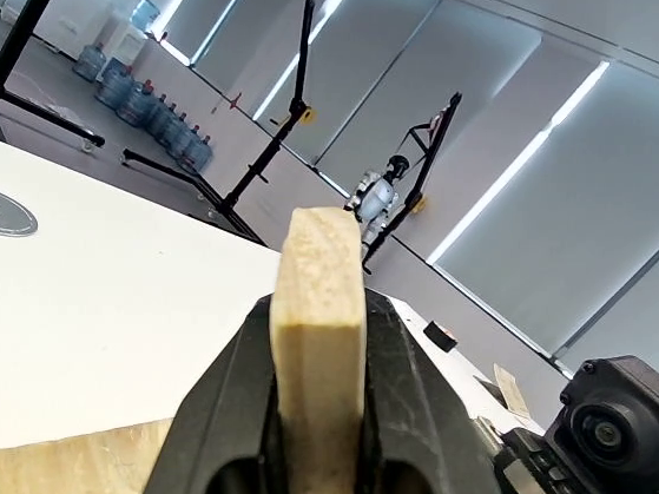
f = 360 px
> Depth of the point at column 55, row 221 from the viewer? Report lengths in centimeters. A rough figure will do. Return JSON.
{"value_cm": 30}
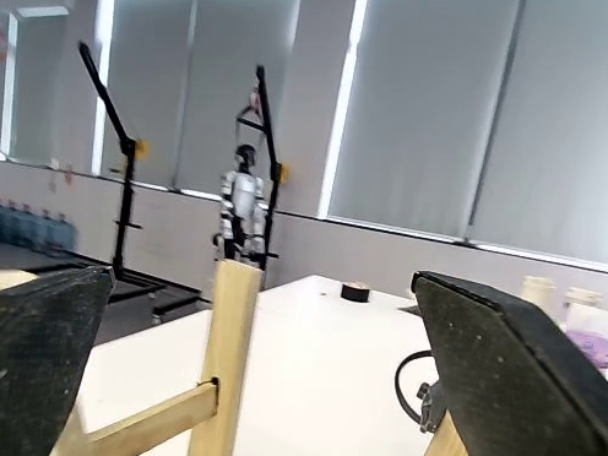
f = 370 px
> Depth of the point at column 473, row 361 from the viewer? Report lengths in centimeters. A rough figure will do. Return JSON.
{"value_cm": 7}
